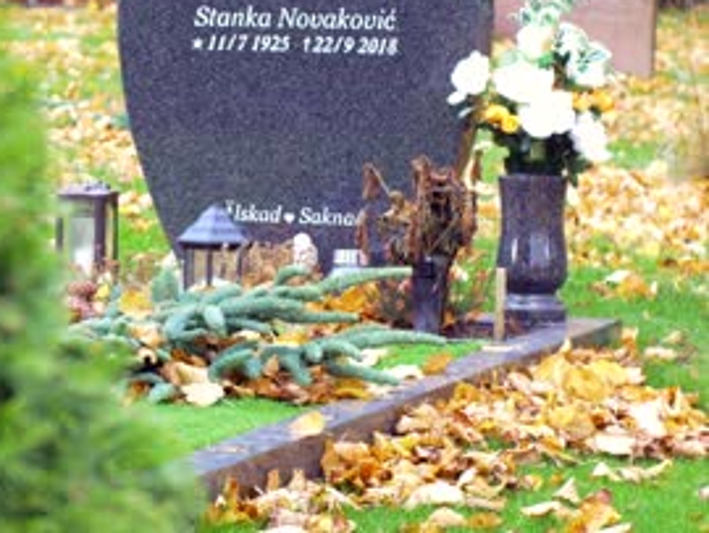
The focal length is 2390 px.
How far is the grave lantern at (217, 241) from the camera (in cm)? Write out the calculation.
Edges: (211, 204), (211, 284)
Actual size ≈ 27.7 cm
Size in pixels = 284 - 204 = 80 px
Depth = focal length × actual size / size in pixels = 2390 × 27.7 / 80 = 827.5 cm
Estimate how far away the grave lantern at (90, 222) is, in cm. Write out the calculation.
Edges: (87, 182), (87, 273)
Actual size ≈ 34.2 cm
Size in pixels = 273 - 182 = 91 px
Depth = focal length × actual size / size in pixels = 2390 × 34.2 / 91 = 898.2 cm
